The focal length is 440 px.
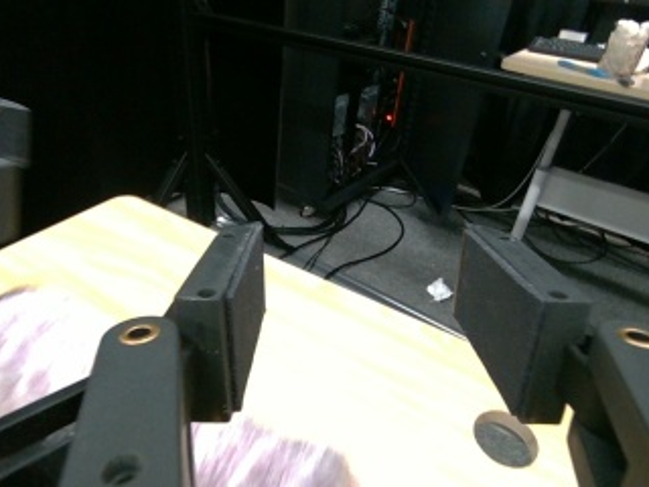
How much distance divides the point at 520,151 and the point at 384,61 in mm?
1021

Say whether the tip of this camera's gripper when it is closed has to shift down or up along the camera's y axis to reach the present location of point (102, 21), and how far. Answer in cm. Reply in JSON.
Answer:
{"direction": "up", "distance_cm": 61.4}

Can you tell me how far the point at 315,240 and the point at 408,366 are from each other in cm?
125.7

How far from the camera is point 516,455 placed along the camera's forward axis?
340 millimetres

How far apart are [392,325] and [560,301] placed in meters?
0.386

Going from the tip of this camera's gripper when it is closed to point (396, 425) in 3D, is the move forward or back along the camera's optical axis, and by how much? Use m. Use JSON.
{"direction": "forward", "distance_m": 0.242}

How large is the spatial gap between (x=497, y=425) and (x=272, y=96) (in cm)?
119.2

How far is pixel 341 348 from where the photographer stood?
0.419 meters

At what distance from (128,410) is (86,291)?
469 mm

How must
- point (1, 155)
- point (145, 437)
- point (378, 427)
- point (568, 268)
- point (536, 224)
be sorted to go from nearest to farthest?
point (145, 437) < point (1, 155) < point (378, 427) < point (568, 268) < point (536, 224)

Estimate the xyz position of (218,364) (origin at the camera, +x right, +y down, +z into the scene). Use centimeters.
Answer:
(-1.8, 2.0, 7.4)

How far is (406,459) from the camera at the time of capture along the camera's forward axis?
1.089ft

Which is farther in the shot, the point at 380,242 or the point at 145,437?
the point at 380,242

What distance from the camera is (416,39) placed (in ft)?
5.971

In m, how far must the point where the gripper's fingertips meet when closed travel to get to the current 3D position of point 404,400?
0.297

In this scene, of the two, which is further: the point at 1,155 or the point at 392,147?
the point at 392,147

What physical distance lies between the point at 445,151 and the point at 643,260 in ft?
3.020

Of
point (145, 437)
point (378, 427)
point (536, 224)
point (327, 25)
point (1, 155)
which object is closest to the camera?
point (145, 437)

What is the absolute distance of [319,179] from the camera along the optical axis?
1.643 m

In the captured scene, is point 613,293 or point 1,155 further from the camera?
point 613,293

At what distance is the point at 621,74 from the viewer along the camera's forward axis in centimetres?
92.2

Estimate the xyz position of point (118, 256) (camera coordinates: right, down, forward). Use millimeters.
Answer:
(-240, 15, 513)

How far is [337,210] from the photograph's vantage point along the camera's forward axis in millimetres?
1831

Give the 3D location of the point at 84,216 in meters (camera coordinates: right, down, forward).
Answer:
(-0.315, -0.036, 0.576)

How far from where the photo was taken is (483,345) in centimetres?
9.0

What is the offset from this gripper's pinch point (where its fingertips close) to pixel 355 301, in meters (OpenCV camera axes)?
(0.025, 0.056, 0.362)

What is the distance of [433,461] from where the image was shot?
0.331 metres
